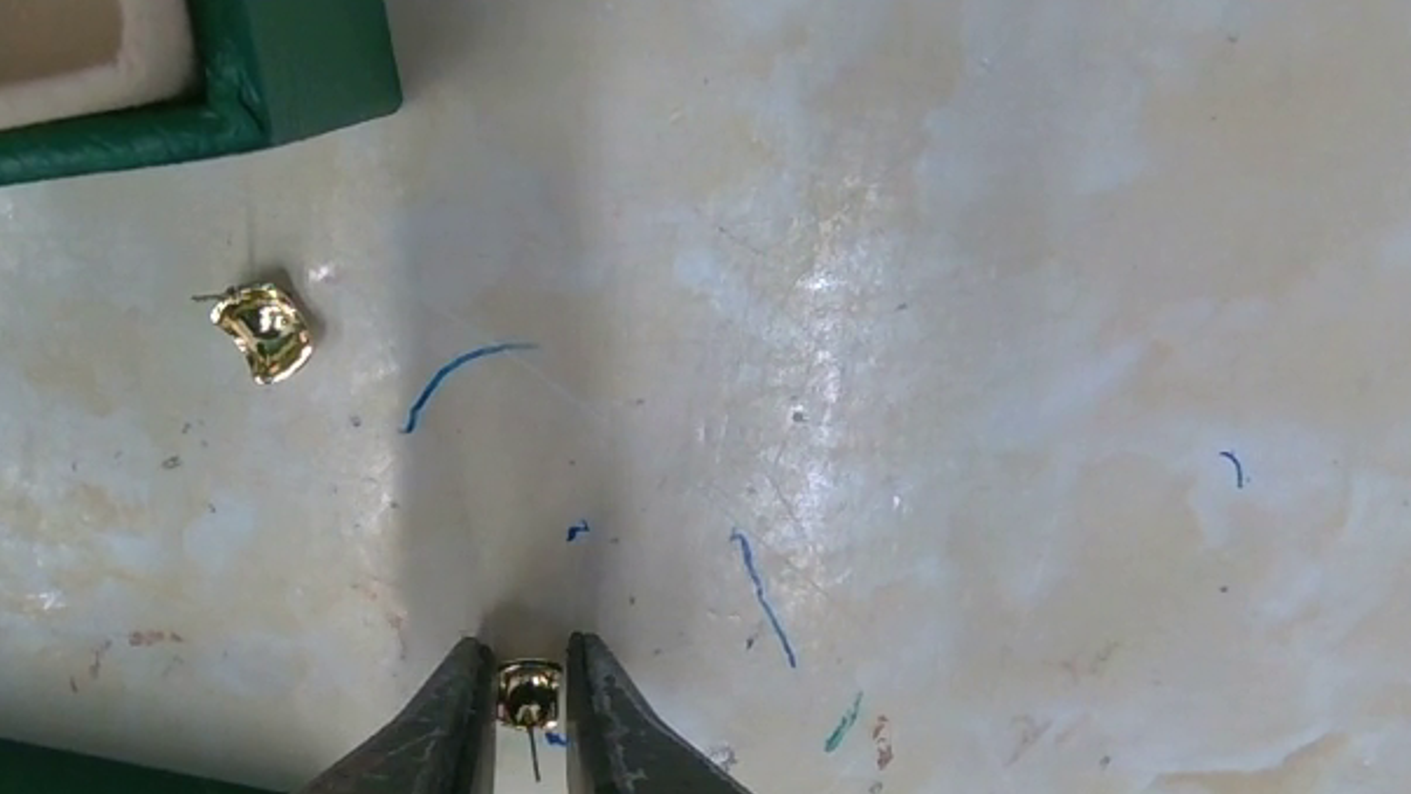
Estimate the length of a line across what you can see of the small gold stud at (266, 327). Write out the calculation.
Real span ≈ 1.2 cm
Opposite edges: (237, 286), (296, 368)
Span in the image = √((296 - 237)² + (368 - 286)²) = 101 px
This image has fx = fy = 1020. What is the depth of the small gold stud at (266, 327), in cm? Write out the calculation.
Distance = focal length × real span / span in the image = 1020 × 1.2 / 101 = 12.1 cm
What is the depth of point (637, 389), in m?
0.134
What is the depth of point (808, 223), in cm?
12.5
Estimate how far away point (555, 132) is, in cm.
12.1
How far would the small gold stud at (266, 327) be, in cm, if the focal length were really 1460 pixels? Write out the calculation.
Distance = focal length × real span / span in the image = 1460 × 1.2 / 101 = 17.3 cm
